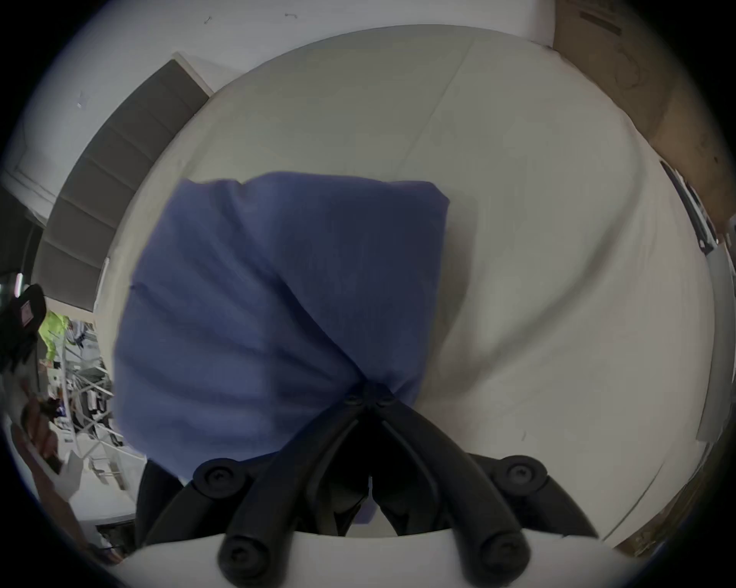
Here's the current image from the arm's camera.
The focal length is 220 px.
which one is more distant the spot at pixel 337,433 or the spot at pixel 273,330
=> The spot at pixel 273,330
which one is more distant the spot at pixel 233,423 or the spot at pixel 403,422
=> The spot at pixel 233,423
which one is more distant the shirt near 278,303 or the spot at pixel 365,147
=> The spot at pixel 365,147
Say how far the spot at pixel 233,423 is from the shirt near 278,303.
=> Approx. 82 millimetres
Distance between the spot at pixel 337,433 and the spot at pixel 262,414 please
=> Approx. 59 millimetres
